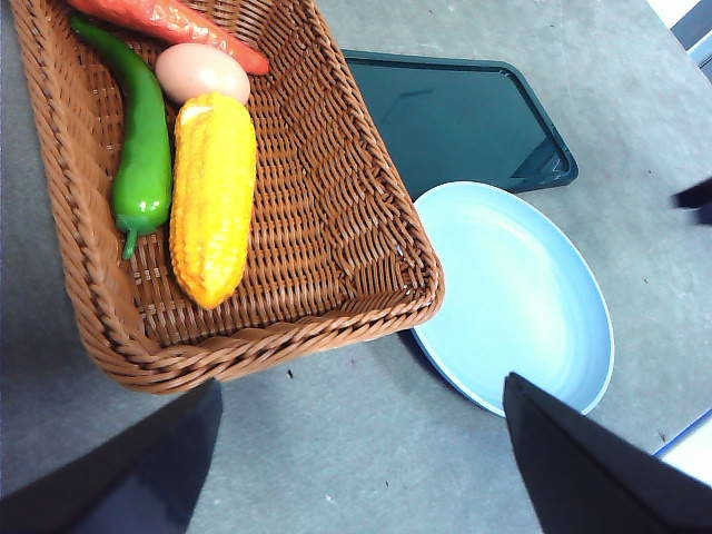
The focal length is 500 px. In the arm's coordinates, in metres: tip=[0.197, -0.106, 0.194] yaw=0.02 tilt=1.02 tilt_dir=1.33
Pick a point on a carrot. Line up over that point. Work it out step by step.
Carrot: at (168, 17)
Where the gripper would land: (230, 513)
Error right in the picture ≈ -0.093 m
Error up in the picture ≈ 0.277 m
Picture right, in the arm's axes = (cos(yaw), sin(yaw)) = (cos(0.02), sin(0.02)) = (1.000, 0.020)
Picture up, in the arm's axes = (-sin(yaw), cos(yaw)) = (-0.020, 1.000)
Move = error right × picture right + error up × picture up = -0.093 × (1.000, 0.020) + 0.277 × (-0.020, 1.000) = (-0.099, 0.275) m
Goal = tip + move = (0.197, -0.106) + (-0.099, 0.275) = (0.098, 0.169) m
Length of the move = √((-0.099)² + 0.275²) = 0.292 m
Lined up to begin with (within 0.02 m)? 0.292 ≥ 0.02, so no
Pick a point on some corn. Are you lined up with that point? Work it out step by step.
Corn: at (214, 195)
Where the gripper would land: (230, 513)
Error right in the picture ≈ -0.042 m
Error up in the picture ≈ 0.143 m
Picture right, in the arm's axes = (cos(yaw), sin(yaw)) = (cos(0.02), sin(0.02)) = (1.000, 0.020)
Picture up, in the arm's axes = (-sin(yaw), cos(yaw)) = (-0.020, 1.000)
Move = error right × picture right + error up × picture up = -0.042 × (1.000, 0.020) + 0.143 × (-0.020, 1.000) = (-0.045, 0.142) m
Goal = tip + move = (0.197, -0.106) + (-0.045, 0.142) = (0.152, 0.036) m
Length of the move = √((-0.045)² + 0.142²) = 0.149 m
Lined up (within 0.02 m)? 0.149 ≥ 0.02, so no
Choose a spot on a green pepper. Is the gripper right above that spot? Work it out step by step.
Green pepper: at (146, 146)
Where the gripper would land: (230, 513)
Error right in the picture ≈ -0.083 m
Error up in the picture ≈ 0.177 m
Picture right, in the arm's axes = (cos(yaw), sin(yaw)) = (cos(0.02), sin(0.02)) = (1.000, 0.020)
Picture up, in the arm's axes = (-sin(yaw), cos(yaw)) = (-0.020, 1.000)
Move = error right × picture right + error up × picture up = -0.083 × (1.000, 0.020) + 0.177 × (-0.020, 1.000) = (-0.087, 0.175) m
Goal = tip + move = (0.197, -0.106) + (-0.087, 0.175) = (0.110, 0.069) m
Length of the move = √((-0.087)² + 0.175²) = 0.195 m
Lined up (within 0.02 m)? 0.195 ≥ 0.02, so no
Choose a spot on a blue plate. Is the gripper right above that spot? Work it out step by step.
Blue plate: at (523, 299)
Where the gripper would land: (230, 513)
Error right in the picture ≈ 0.218 m
Error up in the picture ≈ 0.174 m
Picture right, in the arm's axes = (cos(yaw), sin(yaw)) = (cos(0.02), sin(0.02)) = (1.000, 0.020)
Picture up, in the arm's axes = (-sin(yaw), cos(yaw)) = (-0.020, 1.000)
Move = error right × picture right + error up × picture up = 0.218 × (1.000, 0.020) + 0.174 × (-0.020, 1.000) = (0.215, 0.178) m
Goal = tip + move = (0.197, -0.106) + (0.215, 0.178) = (0.412, 0.072) m
Length of the move = √(0.215² + 0.178²) = 0.279 m
Lined up (within 0.02 m)? 0.279 ≥ 0.02, so no
